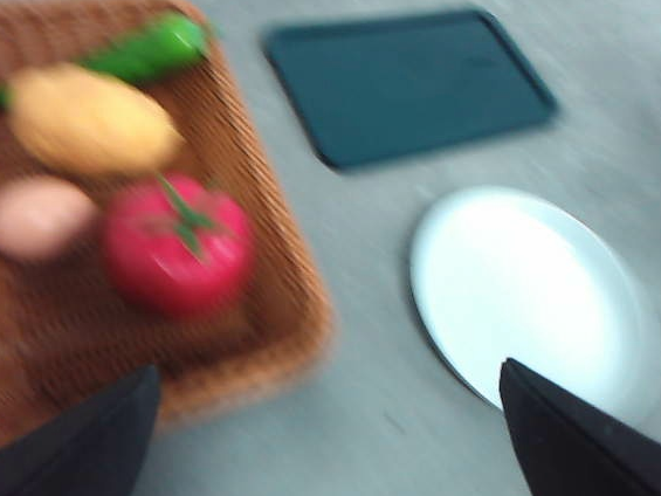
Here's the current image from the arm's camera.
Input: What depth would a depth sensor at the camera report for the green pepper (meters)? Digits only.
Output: 0.363
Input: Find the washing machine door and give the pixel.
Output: Not in view.
